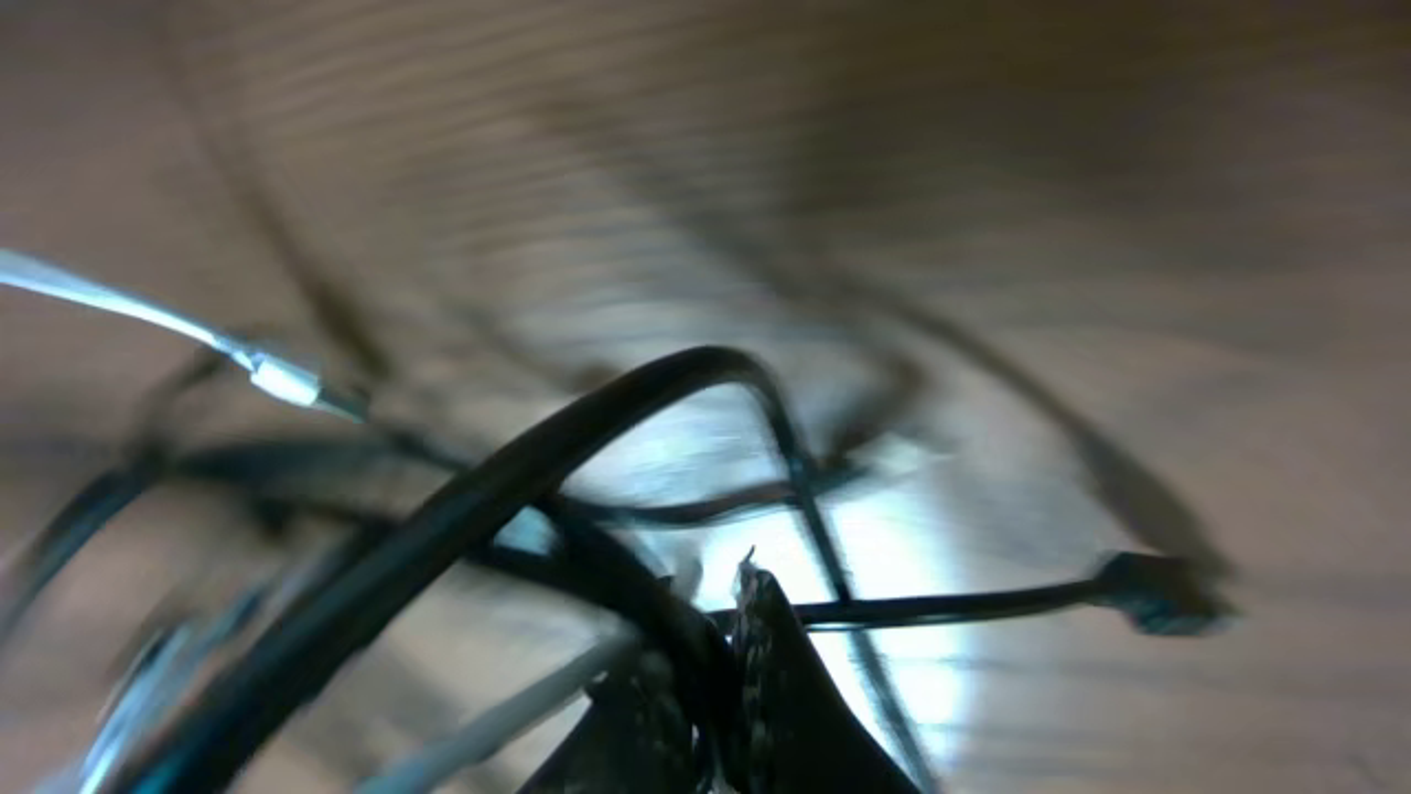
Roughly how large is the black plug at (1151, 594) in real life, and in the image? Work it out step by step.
True span ≈ 2.6 cm
Opposite edges: (1095, 588), (1224, 603)
Span in the image = √((1224 - 1095)² + (603 - 588)²) = 130 px
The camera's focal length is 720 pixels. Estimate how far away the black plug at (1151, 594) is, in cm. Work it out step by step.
Distance from the camera = focal length × true span / span in the image = 720 × 2.6 / 130 = 14.4 cm
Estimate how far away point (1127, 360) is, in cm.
14.0
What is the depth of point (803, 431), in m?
0.157
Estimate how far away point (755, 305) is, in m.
0.152
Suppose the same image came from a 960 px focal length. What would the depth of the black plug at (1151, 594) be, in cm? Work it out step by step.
Distance from the camera = focal length × true span / span in the image = 960 × 2.6 / 130 = 19.2 cm
